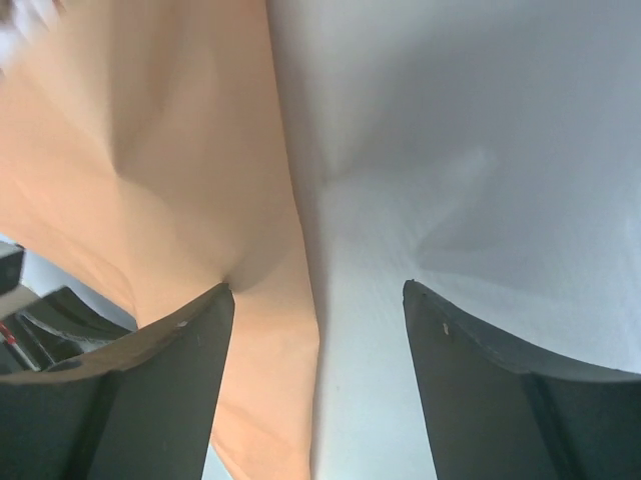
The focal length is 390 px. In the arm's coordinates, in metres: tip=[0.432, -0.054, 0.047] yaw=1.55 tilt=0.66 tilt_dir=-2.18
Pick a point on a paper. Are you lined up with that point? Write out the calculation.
Paper: pixel (161, 69)
Going straight down, the gripper lands at: (356, 255)
Error right in the picture ≈ -0.059 m
Error up in the picture ≈ 0.076 m
Picture right, in the arm's axes = (cos(yaw), sin(yaw)) = (cos(1.55), sin(1.55)) = (0.021, 1.000)
Picture up, in the arm's axes = (-sin(yaw), cos(yaw)) = (-1.000, 0.021)
Move = error right * picture right + error up * picture up = -0.059 * (0.021, 1.000) + 0.076 * (-1.000, 0.021) = (-0.077, -0.057) m
Target = tip + move = (0.432, -0.054) + (-0.077, -0.057) = (0.355, -0.111) m
Length of the move = sqrt((-0.077)^2 + (-0.057)^2) = 0.096 m
Lined up (within 0.02 m)? 0.096 >= 0.02, so no
